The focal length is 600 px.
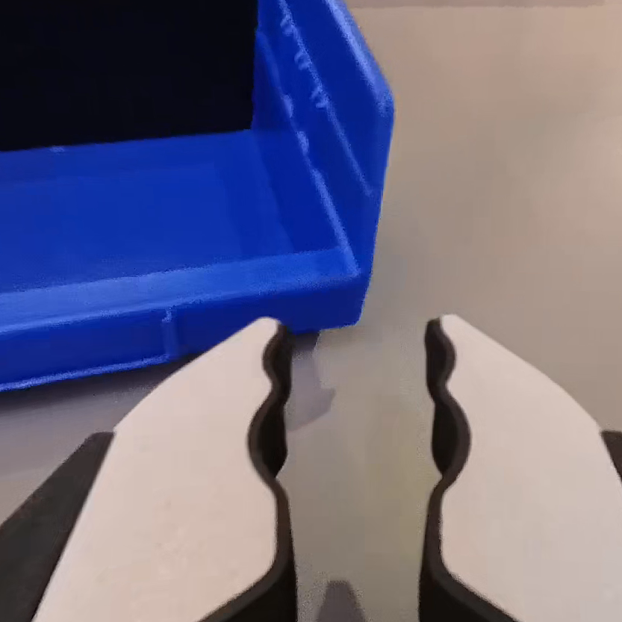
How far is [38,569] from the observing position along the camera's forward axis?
7.2cm

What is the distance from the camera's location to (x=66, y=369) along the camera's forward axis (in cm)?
19.4

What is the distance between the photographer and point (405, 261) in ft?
0.893

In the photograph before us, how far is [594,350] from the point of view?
0.795 ft

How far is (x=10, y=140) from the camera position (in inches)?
11.73
